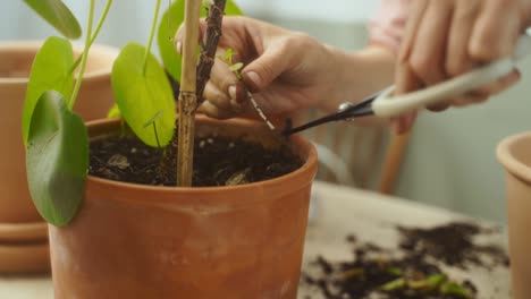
The distance between the lens and the green leaf seen at (57, 159) is sixty centimetres.
Measured from the camera, the small sprout seen at (239, 77) is sixty-nine centimetres away.
Subtracting the depth of the spot at pixel (486, 13) from that of the spot at pixel (281, 136) gives thirteen centimetres.
For the spot at pixel (482, 249) versus the spot at pixel (510, 13), closer to the camera is the spot at pixel (510, 13).
